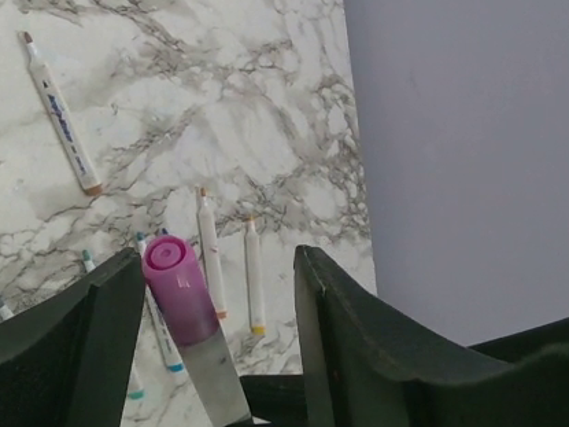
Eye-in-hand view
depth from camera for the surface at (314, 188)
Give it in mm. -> approx. 647 mm
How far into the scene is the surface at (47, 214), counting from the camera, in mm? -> approx. 330 mm
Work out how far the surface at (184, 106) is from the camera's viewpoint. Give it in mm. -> approx. 453 mm
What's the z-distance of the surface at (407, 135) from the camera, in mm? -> approx. 782 mm
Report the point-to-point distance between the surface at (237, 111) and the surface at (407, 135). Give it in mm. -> approx. 342 mm
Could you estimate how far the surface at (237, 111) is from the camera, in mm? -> approx. 521 mm
